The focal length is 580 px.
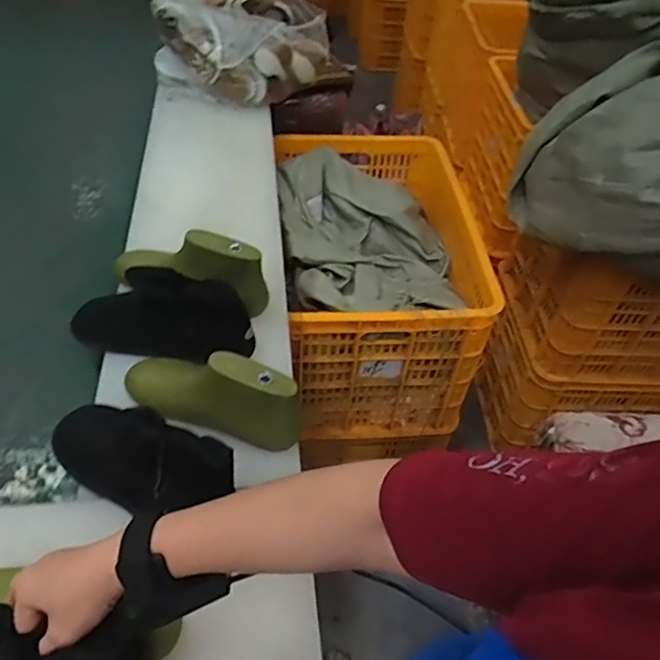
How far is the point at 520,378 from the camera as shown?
1.444 m

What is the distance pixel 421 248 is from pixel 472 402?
0.617 m

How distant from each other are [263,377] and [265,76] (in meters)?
0.813

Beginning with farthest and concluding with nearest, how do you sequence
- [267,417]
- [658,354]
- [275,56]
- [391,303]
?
[658,354] > [275,56] > [391,303] > [267,417]

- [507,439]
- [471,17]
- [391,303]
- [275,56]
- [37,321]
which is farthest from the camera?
[471,17]

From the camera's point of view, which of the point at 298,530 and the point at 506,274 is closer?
the point at 298,530

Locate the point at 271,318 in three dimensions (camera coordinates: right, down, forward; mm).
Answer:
(-84, -17, 824)

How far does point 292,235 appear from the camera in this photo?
3.523ft

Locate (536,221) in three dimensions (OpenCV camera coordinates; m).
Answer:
(0.387, -0.203, 1.081)

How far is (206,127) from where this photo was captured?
1105 mm

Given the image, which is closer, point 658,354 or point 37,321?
point 37,321

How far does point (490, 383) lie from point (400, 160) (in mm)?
669

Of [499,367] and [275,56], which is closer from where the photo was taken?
[275,56]

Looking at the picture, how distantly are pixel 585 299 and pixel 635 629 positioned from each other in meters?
1.136

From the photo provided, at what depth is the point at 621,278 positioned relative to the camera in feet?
3.697

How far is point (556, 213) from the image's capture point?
1.038 m

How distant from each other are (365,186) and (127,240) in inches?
23.46

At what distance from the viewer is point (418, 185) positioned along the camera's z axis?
4.715ft

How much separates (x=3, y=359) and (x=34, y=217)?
0.253m

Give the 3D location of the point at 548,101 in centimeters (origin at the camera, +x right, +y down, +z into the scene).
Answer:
(57.7, -60.5, 152.6)

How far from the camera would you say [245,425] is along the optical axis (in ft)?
2.075

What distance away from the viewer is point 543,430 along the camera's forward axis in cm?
99.3

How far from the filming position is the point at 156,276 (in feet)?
2.176
